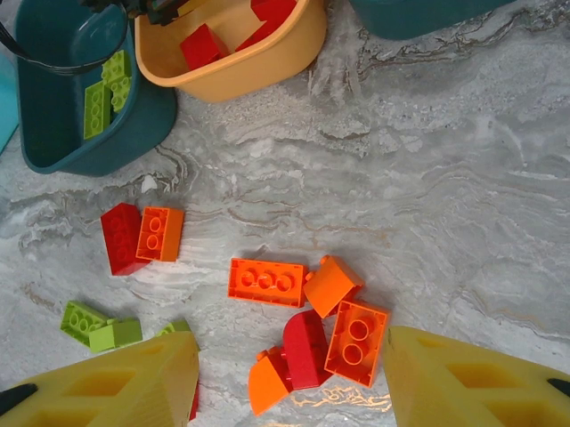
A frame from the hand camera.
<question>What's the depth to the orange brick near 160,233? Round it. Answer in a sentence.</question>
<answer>The orange brick near 160,233 is at a depth of 32 cm.</answer>
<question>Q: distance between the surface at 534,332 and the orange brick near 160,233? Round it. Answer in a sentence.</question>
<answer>As the crow flies, the surface at 534,332 to the orange brick near 160,233 is 29 cm.</answer>
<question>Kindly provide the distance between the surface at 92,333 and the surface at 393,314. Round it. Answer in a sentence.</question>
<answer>The surface at 92,333 and the surface at 393,314 sit about 26 cm from each other.</answer>
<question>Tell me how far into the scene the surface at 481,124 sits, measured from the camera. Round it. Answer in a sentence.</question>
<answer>The surface at 481,124 appears at a camera distance of 23 cm.</answer>
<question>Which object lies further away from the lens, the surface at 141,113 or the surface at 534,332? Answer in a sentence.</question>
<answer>Checking the surface at 141,113 against the surface at 534,332, the farther from the camera turns out to be the surface at 141,113.</answer>
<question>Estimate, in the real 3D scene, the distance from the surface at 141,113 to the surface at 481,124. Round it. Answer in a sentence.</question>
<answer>distance from the surface at 141,113 to the surface at 481,124 is roughly 27 cm</answer>
